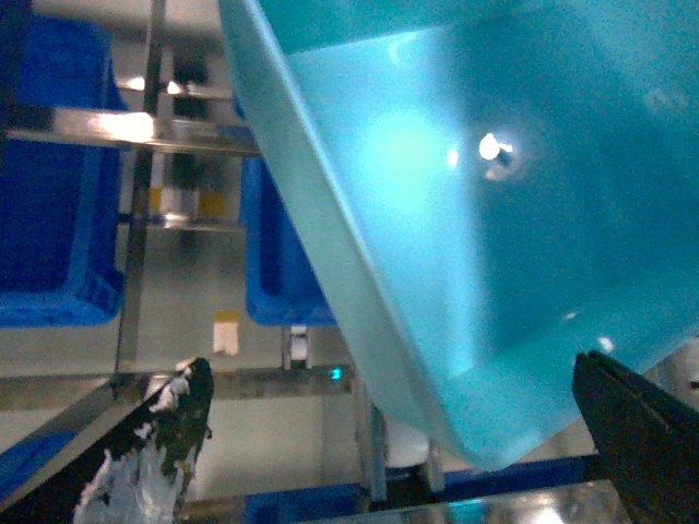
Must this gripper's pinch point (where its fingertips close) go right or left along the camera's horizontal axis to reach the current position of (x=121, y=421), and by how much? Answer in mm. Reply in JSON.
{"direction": "left", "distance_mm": 49}

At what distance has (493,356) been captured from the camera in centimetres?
23.9

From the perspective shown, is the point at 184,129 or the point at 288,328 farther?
the point at 288,328

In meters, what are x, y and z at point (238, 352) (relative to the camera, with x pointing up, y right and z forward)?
(-0.143, -0.205, 0.775)

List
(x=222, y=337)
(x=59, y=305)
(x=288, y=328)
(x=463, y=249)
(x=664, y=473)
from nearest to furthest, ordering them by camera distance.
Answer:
1. (x=664, y=473)
2. (x=463, y=249)
3. (x=59, y=305)
4. (x=288, y=328)
5. (x=222, y=337)

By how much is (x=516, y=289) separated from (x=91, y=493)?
0.23 metres

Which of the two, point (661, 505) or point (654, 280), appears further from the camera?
point (654, 280)

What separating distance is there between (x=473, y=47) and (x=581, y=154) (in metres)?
0.10

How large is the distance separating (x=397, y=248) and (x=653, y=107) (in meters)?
0.22

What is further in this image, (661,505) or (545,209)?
(545,209)

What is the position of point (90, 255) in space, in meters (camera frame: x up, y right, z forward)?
(0.014, -0.256, 0.429)

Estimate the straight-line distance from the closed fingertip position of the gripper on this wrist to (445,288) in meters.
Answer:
0.15

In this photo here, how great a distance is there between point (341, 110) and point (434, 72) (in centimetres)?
7.0

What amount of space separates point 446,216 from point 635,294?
12.3 cm

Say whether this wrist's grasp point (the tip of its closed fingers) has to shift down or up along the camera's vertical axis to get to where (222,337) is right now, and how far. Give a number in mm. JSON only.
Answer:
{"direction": "down", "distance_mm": 95}

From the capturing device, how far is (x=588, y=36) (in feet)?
1.04

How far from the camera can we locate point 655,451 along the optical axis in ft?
0.26

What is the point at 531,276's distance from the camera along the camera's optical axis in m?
0.26

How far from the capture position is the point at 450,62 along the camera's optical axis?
0.932 ft

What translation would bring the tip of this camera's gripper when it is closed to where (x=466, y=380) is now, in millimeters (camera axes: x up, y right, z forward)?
(-33, 47, 124)

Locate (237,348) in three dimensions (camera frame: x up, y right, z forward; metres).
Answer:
(-0.137, -0.207, 0.774)

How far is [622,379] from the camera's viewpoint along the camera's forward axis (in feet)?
0.28

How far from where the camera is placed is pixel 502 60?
0.972 ft

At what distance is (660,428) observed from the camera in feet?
0.25

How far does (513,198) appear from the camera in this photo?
0.894 ft

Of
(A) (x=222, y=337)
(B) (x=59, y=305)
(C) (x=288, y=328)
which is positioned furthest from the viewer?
(A) (x=222, y=337)

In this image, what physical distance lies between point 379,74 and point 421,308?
143mm
